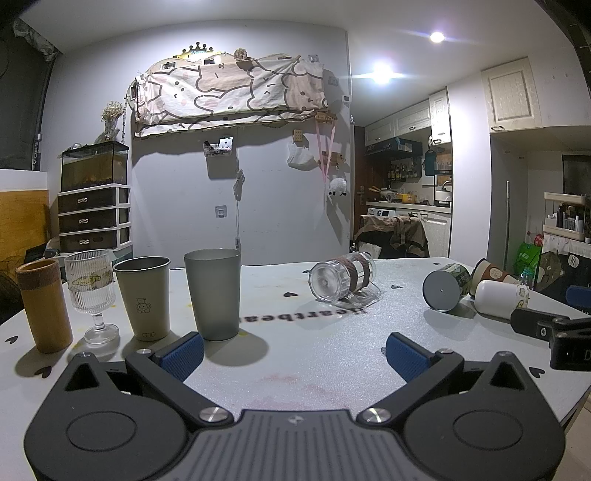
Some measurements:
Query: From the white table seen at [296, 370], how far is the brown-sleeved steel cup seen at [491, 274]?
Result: That's roughly 16.3 inches.
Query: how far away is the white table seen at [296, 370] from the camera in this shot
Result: Approximately 11.4 inches.
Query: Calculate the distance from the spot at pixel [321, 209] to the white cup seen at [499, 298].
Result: Looks like 42.0 inches.
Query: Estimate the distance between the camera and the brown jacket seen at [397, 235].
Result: That's 56.0 inches.
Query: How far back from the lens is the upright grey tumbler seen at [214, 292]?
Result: Roughly 13.0 inches from the viewpoint.
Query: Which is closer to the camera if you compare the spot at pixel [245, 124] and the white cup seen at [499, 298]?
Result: Going with the white cup seen at [499, 298].
